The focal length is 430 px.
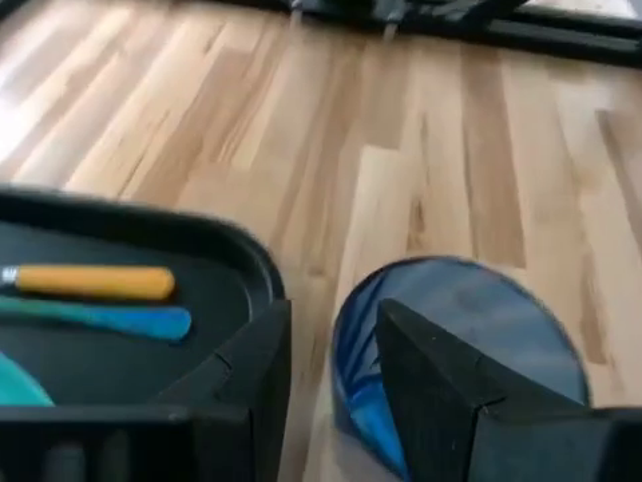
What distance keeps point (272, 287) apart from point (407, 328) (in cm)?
18.6

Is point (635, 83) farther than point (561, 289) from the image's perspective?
Yes

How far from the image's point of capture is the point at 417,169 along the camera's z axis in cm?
37.3

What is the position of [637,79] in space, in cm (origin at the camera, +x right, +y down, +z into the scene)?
(34.5, -17.6, 48.7)

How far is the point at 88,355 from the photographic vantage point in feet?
0.826

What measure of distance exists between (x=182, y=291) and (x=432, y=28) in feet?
1.335

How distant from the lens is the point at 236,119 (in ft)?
1.286

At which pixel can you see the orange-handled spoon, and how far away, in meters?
[94, 280], 0.272 meters

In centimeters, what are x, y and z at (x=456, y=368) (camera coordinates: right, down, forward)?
(2.2, 2.1, 7.0)

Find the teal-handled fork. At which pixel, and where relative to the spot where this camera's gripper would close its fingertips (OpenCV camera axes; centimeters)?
(117, 319), offset (-13.3, 2.9, 15.5)

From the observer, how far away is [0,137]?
353 mm

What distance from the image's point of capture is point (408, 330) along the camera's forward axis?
87mm

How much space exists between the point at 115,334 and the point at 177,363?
4.5 centimetres

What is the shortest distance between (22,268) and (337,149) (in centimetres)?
25.5

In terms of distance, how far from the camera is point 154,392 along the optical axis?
0.798 feet

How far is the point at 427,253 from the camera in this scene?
12.67 inches

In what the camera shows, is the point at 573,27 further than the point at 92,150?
Yes

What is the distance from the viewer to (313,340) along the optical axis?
27.3 centimetres
